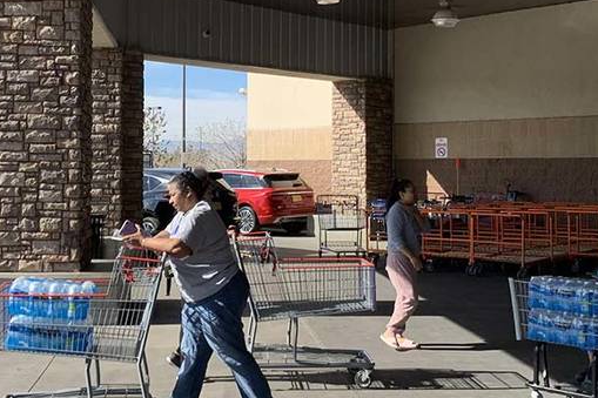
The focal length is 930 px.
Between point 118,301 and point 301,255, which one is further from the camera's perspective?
point 301,255

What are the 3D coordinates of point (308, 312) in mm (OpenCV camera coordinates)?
(68, 934, 7823)

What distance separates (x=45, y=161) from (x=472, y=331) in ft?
17.3

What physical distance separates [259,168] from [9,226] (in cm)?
2122

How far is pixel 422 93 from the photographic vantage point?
1062 inches

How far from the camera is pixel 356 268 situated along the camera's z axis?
8100 millimetres

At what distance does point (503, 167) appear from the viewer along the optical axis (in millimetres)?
25445

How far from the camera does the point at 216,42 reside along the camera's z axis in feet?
72.7

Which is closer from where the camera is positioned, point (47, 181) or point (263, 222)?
point (47, 181)

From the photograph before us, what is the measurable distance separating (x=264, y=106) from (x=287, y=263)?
2389cm

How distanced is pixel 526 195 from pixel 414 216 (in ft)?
51.9

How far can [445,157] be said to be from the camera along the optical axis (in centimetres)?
2645

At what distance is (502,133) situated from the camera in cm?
2551

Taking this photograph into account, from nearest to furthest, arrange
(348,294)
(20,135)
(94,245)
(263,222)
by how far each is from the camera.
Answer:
(348,294), (20,135), (94,245), (263,222)

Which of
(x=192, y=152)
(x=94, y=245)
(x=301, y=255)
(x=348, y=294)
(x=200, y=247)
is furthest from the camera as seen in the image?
(x=192, y=152)

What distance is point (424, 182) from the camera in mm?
27102

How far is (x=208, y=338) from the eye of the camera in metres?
6.18

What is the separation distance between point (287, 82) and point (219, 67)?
8.22 m

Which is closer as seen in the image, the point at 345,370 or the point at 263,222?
the point at 345,370

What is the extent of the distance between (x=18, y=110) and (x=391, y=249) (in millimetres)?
4788

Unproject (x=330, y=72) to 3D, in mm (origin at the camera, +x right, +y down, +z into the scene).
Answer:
(853, -3472, 25711)

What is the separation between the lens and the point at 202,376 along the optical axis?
628 cm

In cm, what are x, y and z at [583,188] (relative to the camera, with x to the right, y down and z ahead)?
(686, -29, 2391)
